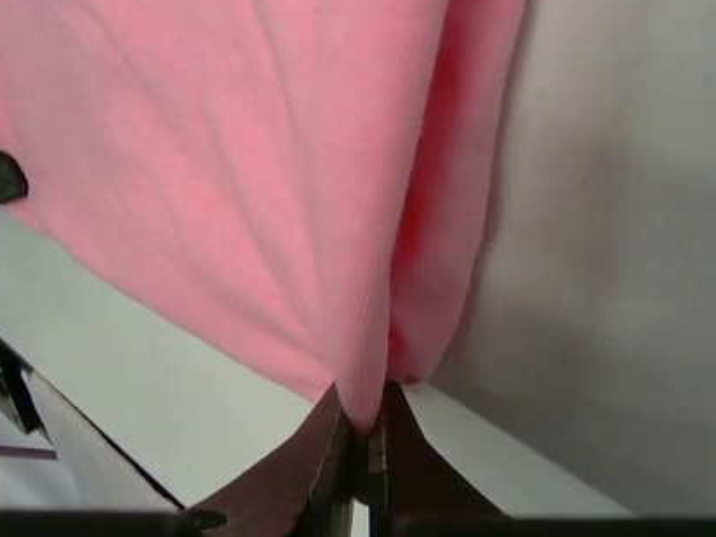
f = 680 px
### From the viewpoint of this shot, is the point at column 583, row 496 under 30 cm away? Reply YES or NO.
YES

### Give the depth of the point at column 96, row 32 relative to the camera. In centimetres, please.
about 16.5 cm

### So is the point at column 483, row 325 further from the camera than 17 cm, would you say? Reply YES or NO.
NO

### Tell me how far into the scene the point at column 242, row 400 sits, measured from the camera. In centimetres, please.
about 22.1 cm

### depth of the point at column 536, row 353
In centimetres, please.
about 12.7 cm

